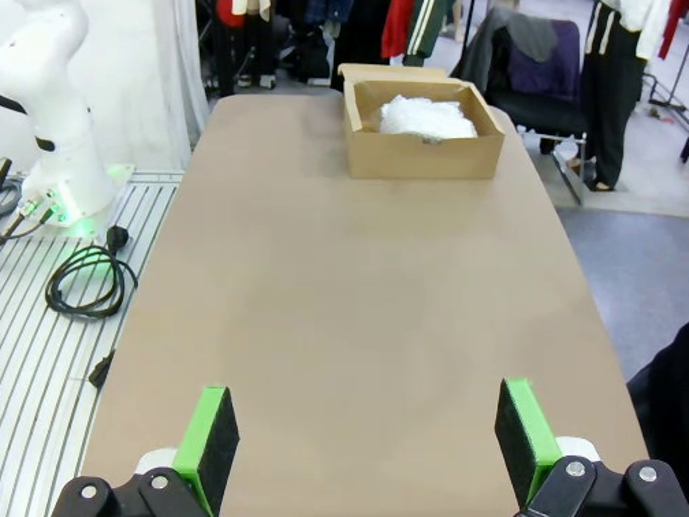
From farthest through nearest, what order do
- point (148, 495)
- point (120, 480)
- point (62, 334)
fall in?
1. point (62, 334)
2. point (120, 480)
3. point (148, 495)

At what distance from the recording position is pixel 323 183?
2.505 ft

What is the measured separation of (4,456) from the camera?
53.5 centimetres

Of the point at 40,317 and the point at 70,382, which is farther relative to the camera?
the point at 40,317

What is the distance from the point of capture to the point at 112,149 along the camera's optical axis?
166.4 centimetres

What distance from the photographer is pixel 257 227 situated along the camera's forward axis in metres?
0.69

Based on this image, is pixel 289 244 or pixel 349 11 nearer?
pixel 289 244

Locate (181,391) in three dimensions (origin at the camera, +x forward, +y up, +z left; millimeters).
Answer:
(496, -141, 173)

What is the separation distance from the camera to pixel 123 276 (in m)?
0.77

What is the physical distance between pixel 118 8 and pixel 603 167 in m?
2.31

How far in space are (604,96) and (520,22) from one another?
0.56 meters

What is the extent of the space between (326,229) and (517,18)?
6.837ft

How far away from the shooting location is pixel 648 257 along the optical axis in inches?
79.44

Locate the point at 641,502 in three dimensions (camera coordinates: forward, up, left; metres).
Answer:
(0.076, -0.048, -0.057)

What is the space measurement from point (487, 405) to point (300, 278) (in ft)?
0.90

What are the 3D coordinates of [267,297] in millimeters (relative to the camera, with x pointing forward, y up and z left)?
(596, -47, 93)

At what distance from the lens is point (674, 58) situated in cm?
397.1

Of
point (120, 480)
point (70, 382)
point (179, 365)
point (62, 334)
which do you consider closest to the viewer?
point (120, 480)

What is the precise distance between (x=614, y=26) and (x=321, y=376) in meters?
2.22

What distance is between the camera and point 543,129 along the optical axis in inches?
82.44

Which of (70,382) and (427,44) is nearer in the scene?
(70,382)

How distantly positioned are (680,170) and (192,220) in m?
3.06

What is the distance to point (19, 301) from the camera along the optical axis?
73.0 cm
